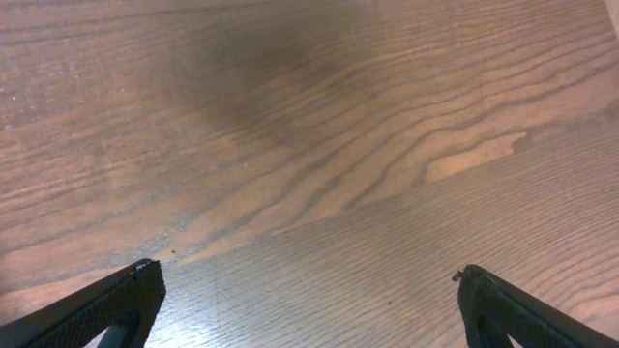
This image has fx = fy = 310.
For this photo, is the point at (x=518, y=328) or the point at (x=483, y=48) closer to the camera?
the point at (x=518, y=328)
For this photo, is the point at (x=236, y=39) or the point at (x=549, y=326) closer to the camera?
the point at (x=549, y=326)
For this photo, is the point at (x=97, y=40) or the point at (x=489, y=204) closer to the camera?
the point at (x=97, y=40)
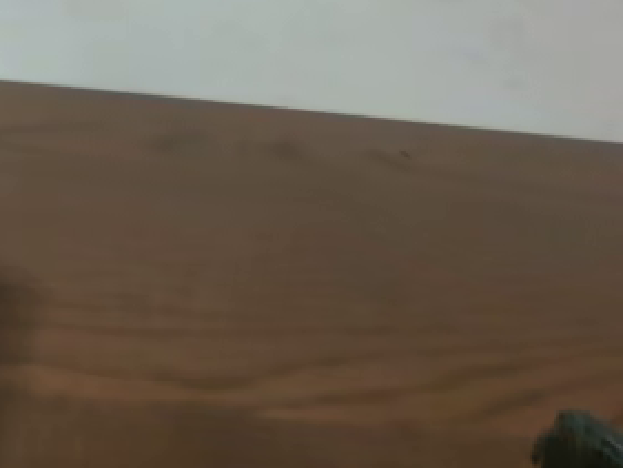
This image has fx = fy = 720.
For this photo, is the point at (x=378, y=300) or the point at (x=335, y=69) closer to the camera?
the point at (x=378, y=300)
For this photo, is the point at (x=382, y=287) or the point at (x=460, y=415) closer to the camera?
the point at (x=460, y=415)
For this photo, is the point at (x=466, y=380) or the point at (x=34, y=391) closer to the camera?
the point at (x=34, y=391)
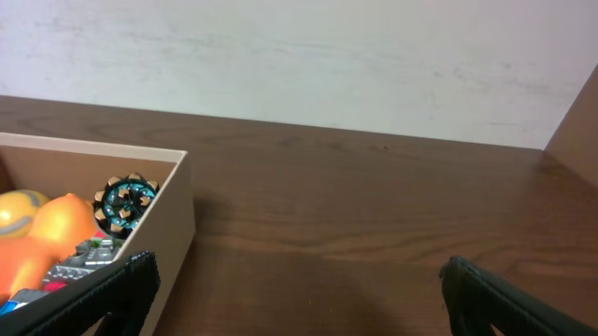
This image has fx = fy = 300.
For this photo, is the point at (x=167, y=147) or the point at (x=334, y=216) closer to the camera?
the point at (x=334, y=216)
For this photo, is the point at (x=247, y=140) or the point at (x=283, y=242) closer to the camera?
the point at (x=283, y=242)
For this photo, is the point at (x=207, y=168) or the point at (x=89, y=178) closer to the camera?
the point at (x=89, y=178)
